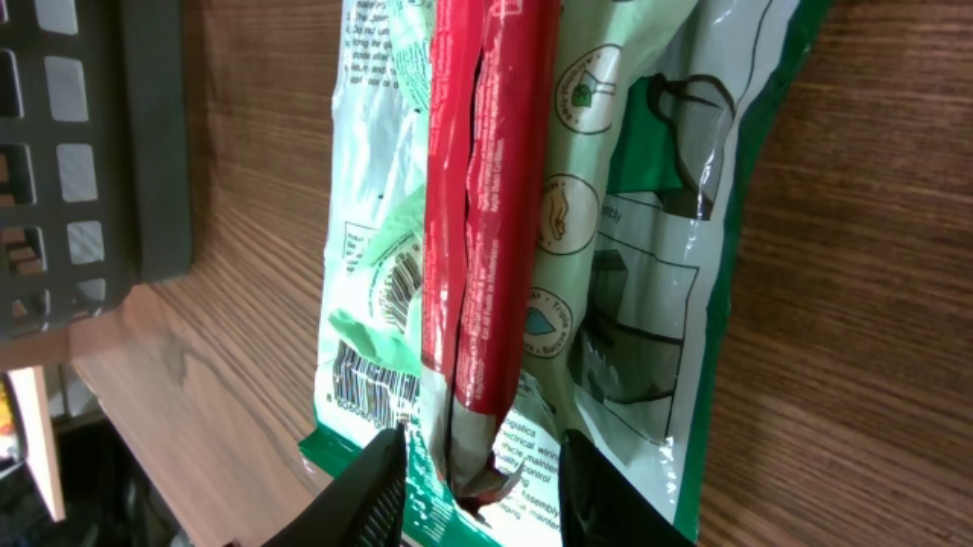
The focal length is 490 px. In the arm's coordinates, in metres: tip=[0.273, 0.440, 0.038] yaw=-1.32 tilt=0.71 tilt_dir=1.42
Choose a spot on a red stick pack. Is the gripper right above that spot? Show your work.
Red stick pack: at (488, 228)
Spot straight below the gripper: (480, 453)
Offset right in the image ≈ 0.009 m
Offset up in the image ≈ 0.044 m
Image right, in the arm's axes = (cos(yaw), sin(yaw)) = (cos(-1.32), sin(-1.32)) = (0.248, -0.969)
Image up, in the arm's axes = (-sin(yaw), cos(yaw)) = (0.969, 0.248)
Move = offset right × image right + offset up × image up = 0.009 × (0.248, -0.969) + 0.044 × (0.969, 0.248) = (0.045, 0.002) m
Target = tip + move = (0.273, 0.440) + (0.045, 0.002) = (0.318, 0.442) m
Length of the move = √(0.045² + 0.002²) = 0.045 m
Lined up (within 0.02 m)? 0.045 ≥ 0.02, so no
